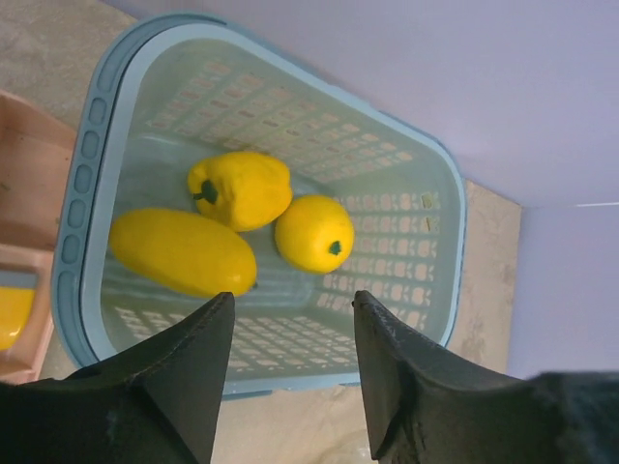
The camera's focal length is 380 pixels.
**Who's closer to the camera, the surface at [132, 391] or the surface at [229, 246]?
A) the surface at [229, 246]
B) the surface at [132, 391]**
B

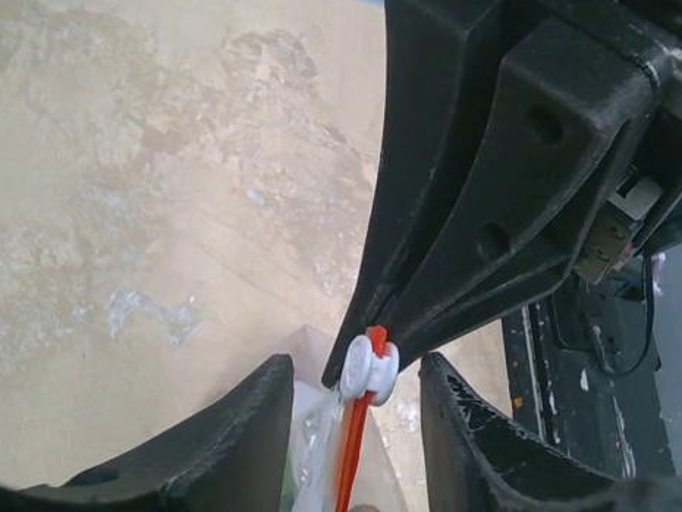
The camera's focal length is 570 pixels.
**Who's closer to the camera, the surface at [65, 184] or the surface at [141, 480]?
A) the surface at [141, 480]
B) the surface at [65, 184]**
A

